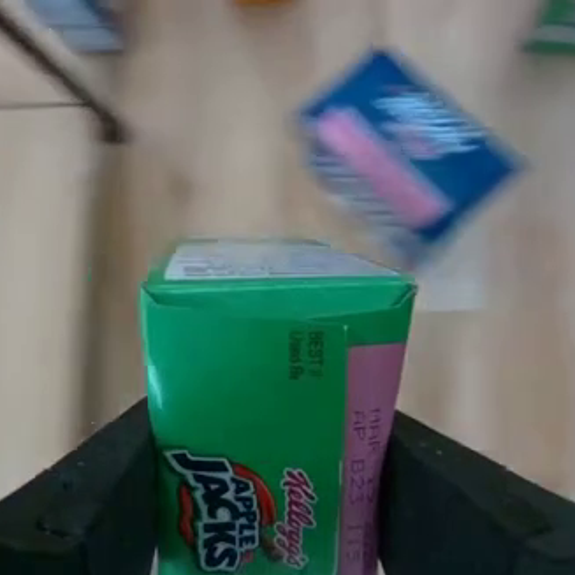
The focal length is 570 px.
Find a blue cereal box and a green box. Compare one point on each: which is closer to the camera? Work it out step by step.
Blue cereal box: at (408, 160), depth ≈ 20.5 cm
Green box: at (276, 315), depth ≈ 7.9 cm
Compare the depths: 7.9 < 20.5
Closer: green box
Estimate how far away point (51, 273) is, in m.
0.327
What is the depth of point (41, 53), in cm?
25.7
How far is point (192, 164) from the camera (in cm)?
35.3
